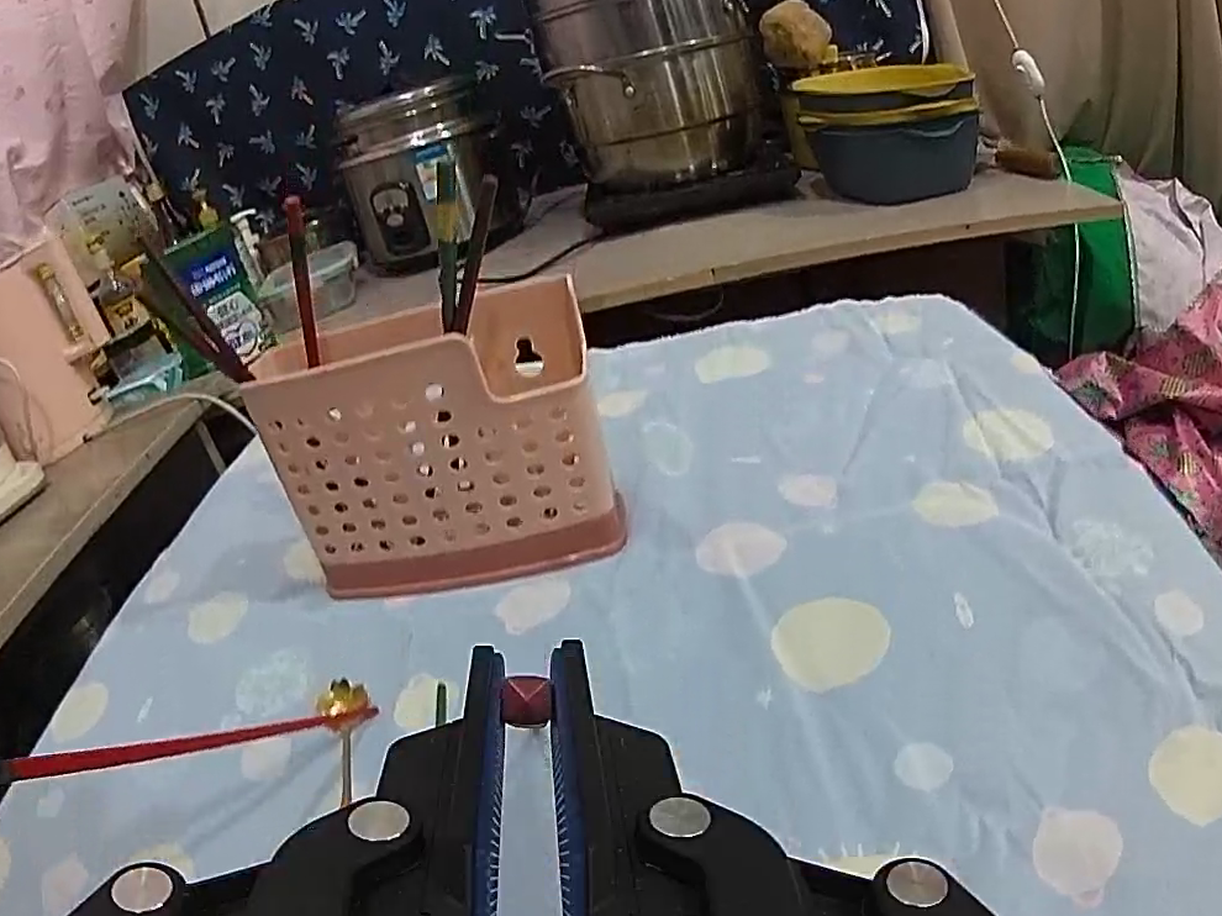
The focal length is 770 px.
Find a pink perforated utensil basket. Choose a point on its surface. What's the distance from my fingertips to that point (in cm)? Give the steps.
Where the fingertips would meet: pixel (536, 693), depth ≈ 12.9 cm
Pink perforated utensil basket: pixel (432, 457), depth ≈ 39.8 cm
Forward = object depth - fingertip depth = 39.8 - 12.9 = 26.9 cm
Right of the fingertips ≈ -5.2 cm
Down from the fingertips ≈ -4.9 cm
Straight-line distance = sqrt(forward^2 + right^2 + down^2) = sqrt(26.9^2 + (-5.2)^2 + (-4.9)^2) = 27.8 cm
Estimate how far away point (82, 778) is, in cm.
36.9
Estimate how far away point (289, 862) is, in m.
0.066
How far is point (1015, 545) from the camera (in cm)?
32.4
